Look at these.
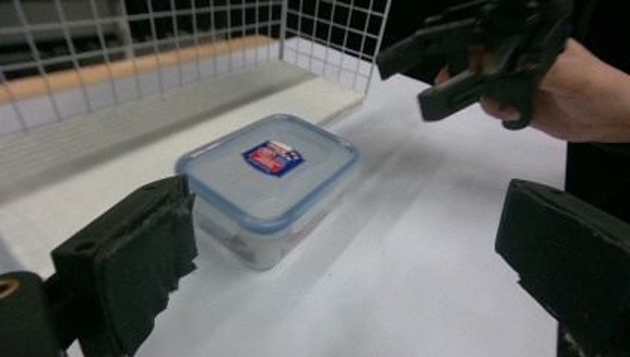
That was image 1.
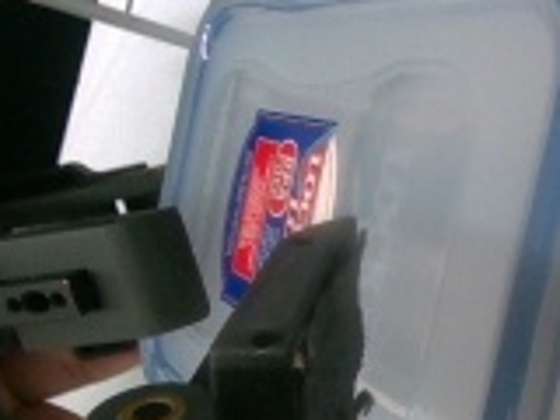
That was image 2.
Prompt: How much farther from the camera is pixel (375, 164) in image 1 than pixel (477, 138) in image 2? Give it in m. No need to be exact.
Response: 0.26 m

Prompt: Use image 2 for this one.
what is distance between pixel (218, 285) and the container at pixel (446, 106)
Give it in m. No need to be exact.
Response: 0.07 m

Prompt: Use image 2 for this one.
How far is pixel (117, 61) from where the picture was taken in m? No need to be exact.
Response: 0.43 m

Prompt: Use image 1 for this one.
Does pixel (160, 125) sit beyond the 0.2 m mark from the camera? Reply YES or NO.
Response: YES

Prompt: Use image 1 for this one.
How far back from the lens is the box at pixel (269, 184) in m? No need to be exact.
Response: 0.21 m

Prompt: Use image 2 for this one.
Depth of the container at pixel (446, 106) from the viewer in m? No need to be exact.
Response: 0.09 m

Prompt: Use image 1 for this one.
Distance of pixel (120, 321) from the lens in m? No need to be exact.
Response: 0.06 m

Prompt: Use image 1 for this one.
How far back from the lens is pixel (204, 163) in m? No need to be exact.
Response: 0.22 m

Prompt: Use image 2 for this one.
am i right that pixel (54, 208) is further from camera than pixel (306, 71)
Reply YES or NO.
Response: YES

